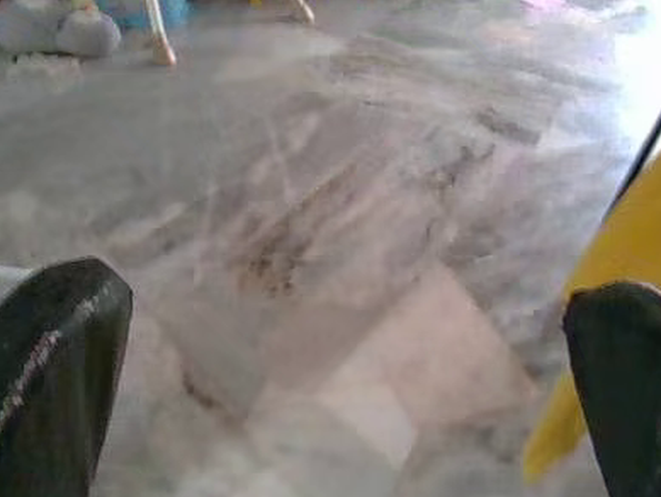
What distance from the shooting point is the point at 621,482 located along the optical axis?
3.44 inches

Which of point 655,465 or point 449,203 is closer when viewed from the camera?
point 655,465

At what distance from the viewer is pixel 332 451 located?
93.6 centimetres

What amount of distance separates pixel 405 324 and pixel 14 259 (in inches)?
27.80

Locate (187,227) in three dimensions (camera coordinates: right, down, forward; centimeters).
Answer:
(-27.3, -4.1, 130.7)

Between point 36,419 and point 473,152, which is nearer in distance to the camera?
point 36,419

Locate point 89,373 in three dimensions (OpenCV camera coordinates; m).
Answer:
(-0.030, 0.015, 0.083)

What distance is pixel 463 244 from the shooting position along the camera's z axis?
130.6cm

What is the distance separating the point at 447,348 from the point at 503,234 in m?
0.34

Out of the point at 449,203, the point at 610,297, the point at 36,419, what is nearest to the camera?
the point at 36,419

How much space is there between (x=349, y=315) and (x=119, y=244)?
45.5 cm

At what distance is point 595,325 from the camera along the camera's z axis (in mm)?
95

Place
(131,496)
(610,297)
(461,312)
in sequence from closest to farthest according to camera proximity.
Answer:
(610,297) < (131,496) < (461,312)

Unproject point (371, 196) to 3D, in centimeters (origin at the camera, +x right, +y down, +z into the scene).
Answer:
(8.2, -10.5, 141.1)

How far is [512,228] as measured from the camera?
1.35m

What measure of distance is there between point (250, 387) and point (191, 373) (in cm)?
9.5

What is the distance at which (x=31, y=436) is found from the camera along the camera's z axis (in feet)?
0.21

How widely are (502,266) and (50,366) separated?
123.6cm

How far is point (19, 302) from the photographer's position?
0.08 meters

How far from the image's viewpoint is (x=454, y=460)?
936 mm

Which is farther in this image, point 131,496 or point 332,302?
point 332,302

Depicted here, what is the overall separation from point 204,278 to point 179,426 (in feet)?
1.03

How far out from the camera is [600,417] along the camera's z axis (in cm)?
9.4
